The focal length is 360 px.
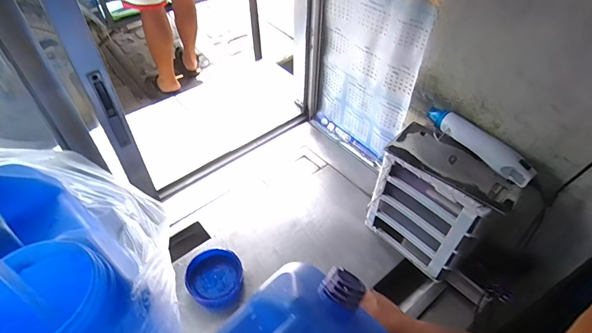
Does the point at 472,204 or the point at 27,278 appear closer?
the point at 27,278

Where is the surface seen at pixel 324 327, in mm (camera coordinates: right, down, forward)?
(25, 143, 319)

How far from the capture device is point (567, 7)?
1.580 feet

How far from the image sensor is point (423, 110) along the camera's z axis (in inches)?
30.02

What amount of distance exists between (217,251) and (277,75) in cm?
69.2

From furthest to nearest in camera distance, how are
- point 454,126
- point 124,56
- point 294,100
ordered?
point 124,56 → point 294,100 → point 454,126

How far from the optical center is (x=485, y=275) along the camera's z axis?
76.2 cm

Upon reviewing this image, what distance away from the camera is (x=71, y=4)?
21.94 inches

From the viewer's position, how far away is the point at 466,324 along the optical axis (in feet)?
2.37

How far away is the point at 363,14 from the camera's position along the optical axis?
80.8 centimetres

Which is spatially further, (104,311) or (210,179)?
(210,179)

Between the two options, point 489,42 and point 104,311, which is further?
point 489,42

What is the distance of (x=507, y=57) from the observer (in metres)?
0.56

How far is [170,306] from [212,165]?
0.60 metres

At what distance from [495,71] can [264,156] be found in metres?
0.63

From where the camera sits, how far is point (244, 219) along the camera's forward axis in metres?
0.90

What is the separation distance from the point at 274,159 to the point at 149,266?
2.055 ft

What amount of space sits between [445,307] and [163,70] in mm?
1465

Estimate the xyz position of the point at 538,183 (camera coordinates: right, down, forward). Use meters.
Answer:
(0.412, 0.029, 0.610)

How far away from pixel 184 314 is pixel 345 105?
658 mm

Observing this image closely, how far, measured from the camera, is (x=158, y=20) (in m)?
1.48

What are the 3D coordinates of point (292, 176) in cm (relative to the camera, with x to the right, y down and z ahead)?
(-1.0, 2.7, 98.5)

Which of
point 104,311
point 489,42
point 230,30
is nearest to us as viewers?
point 104,311
